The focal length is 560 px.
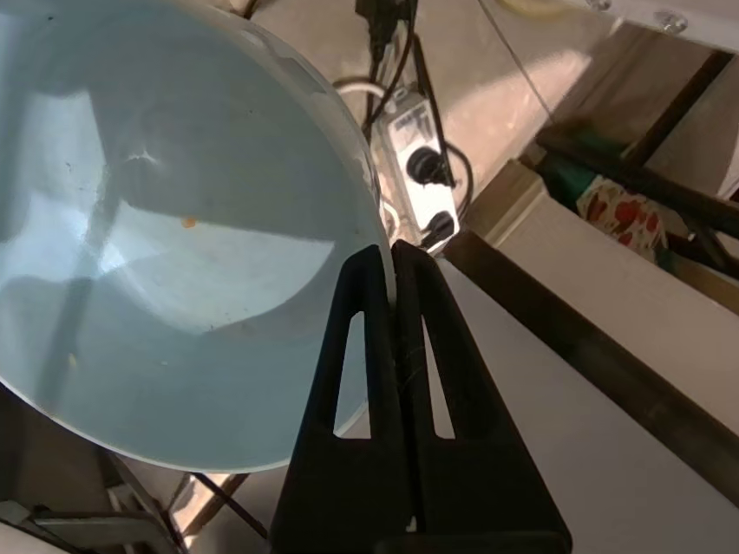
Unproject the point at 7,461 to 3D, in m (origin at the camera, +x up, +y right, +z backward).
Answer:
(-0.139, -0.274, -0.398)

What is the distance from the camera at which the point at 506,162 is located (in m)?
0.85

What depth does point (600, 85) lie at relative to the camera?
0.86 meters

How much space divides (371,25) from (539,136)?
1.285 ft

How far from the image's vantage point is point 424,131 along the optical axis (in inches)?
26.89

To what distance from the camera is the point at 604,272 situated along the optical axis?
2.365 feet

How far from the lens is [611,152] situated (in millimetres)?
873

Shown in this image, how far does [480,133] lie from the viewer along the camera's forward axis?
2.552 ft

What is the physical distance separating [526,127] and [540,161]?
7.4cm

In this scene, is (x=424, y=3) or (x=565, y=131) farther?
(x=565, y=131)

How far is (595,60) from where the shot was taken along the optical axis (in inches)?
32.65

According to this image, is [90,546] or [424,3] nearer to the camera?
[90,546]

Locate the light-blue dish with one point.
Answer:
(115, 213)

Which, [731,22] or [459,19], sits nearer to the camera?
[731,22]

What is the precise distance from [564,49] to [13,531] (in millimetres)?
820

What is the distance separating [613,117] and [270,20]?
644 millimetres

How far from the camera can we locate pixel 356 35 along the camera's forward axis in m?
0.56

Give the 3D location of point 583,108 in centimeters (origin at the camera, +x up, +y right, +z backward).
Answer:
(25.8, 32.6, -87.3)
